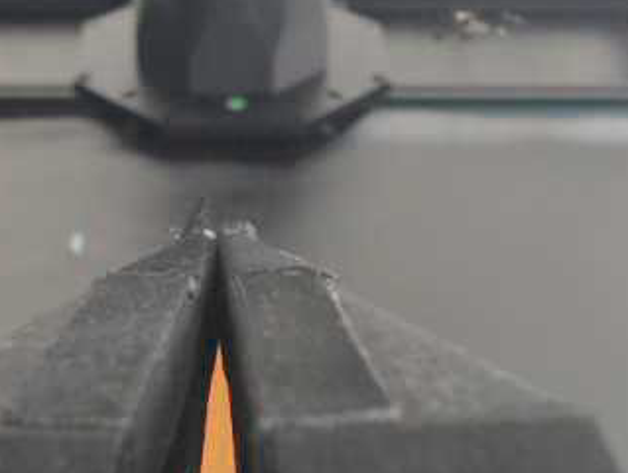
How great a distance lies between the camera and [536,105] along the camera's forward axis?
0.751m

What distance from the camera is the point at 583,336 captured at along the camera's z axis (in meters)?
0.127

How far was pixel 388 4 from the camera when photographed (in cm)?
88.5

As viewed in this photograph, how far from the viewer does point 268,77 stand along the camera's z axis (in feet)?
2.268

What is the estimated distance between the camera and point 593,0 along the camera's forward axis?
2.922ft
